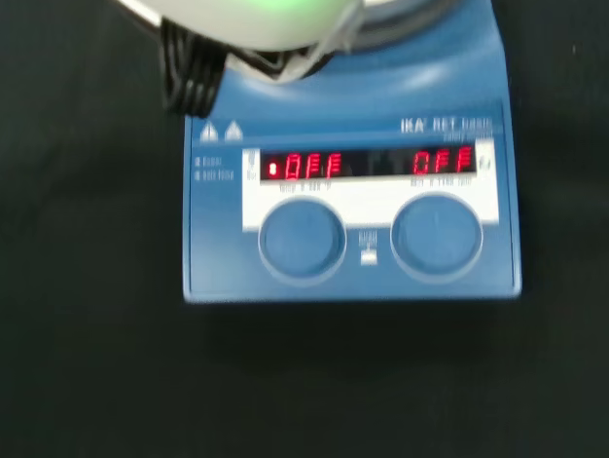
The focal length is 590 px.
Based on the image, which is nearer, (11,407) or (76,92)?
(11,407)

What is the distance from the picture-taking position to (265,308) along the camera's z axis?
0.997 feet

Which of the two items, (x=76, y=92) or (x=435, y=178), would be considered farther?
(x=76, y=92)

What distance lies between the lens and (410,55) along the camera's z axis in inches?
12.51

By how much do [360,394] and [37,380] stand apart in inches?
6.20

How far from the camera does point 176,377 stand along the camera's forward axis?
291 millimetres

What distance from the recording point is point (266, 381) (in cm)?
28.7

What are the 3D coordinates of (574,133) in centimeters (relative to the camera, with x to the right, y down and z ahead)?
(15.1, -5.3, 33.5)

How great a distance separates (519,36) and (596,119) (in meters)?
0.074

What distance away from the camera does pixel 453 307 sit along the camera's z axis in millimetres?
298

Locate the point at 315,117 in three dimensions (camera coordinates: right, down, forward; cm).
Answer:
(0.6, -5.8, 30.6)

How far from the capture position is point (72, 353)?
29.9 cm

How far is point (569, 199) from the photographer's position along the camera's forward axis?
0.318 m

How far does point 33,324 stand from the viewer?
30.7 centimetres

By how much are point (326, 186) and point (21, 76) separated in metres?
0.226

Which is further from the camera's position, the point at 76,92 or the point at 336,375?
the point at 76,92

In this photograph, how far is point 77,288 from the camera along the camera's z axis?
315 mm

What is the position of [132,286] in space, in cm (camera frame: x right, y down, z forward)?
(-9.0, 3.0, 31.3)

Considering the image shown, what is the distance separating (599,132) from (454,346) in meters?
0.152

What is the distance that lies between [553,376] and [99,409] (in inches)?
8.44

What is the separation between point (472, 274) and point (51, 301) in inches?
8.39
